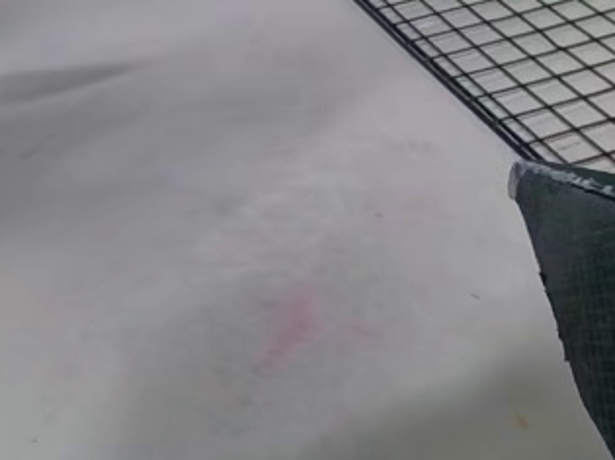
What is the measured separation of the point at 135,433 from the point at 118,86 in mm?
133

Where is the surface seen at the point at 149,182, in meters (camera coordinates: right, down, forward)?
(-0.046, -0.014, 0.220)

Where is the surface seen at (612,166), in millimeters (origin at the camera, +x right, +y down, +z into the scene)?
(79, -17, 218)

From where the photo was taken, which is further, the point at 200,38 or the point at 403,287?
the point at 200,38

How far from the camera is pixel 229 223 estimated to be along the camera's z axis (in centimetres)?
20.7

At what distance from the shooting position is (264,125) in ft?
0.776

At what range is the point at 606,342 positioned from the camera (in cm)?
9.0

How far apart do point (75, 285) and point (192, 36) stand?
12.2 centimetres

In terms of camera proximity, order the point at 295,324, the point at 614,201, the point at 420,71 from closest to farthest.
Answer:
the point at 614,201
the point at 295,324
the point at 420,71

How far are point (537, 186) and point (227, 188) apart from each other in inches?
4.92

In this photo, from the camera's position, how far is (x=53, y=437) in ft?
0.529

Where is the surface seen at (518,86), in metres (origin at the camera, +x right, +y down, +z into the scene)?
(0.063, -0.044, 0.246)

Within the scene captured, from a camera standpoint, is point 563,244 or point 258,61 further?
point 258,61

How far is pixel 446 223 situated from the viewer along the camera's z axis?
20.6cm

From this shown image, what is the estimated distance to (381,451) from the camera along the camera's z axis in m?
0.160

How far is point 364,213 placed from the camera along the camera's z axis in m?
0.209

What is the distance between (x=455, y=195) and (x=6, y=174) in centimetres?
12.9

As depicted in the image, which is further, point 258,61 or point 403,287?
point 258,61

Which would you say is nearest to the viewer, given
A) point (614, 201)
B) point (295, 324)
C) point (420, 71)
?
point (614, 201)

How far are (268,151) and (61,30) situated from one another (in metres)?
0.114

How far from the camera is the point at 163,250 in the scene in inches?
7.88

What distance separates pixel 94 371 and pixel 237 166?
0.250 ft

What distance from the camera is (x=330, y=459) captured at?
158mm
